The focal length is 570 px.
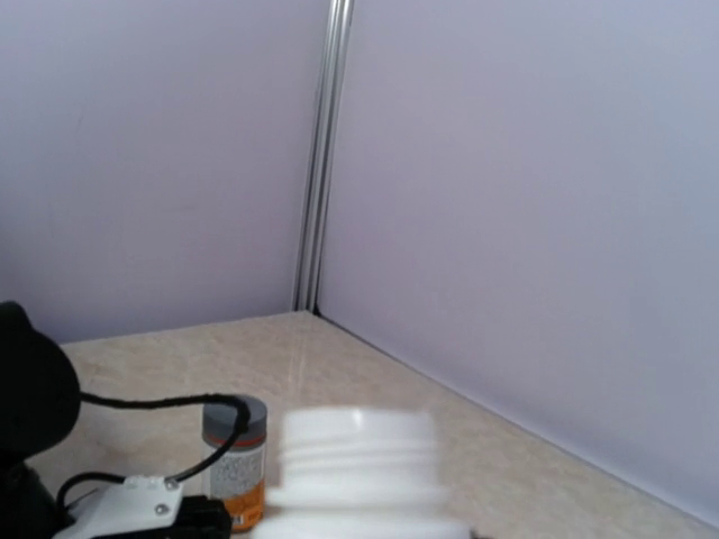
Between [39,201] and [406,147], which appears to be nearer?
[39,201]

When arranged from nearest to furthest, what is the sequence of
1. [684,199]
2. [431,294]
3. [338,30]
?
[684,199]
[431,294]
[338,30]

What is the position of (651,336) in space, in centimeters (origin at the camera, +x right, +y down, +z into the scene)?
(33.1, 7.4, 59.4)

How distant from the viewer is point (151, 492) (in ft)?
0.953

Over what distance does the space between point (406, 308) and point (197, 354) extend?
0.323m

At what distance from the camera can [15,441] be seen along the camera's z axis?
210 mm

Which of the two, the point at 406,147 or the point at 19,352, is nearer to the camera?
the point at 19,352

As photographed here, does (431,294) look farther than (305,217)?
No

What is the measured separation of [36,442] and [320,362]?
1.959 ft

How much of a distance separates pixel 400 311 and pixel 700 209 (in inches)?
18.62

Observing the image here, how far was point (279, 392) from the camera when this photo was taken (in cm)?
70.5

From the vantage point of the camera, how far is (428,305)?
0.850m

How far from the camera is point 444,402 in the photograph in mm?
735

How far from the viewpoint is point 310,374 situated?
2.516 feet

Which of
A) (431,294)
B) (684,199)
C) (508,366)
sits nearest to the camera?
(684,199)

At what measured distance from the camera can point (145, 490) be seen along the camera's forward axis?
292 mm

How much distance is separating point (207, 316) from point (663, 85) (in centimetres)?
75.0

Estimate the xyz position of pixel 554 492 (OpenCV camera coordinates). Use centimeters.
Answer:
(21.0, 23.3, 56.0)

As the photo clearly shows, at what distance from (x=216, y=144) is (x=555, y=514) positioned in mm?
691

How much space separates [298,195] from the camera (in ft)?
3.289

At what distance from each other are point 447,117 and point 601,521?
1.815 feet

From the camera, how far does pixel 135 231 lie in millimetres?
817

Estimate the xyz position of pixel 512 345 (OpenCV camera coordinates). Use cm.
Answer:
(21.0, 9.9, 73.9)
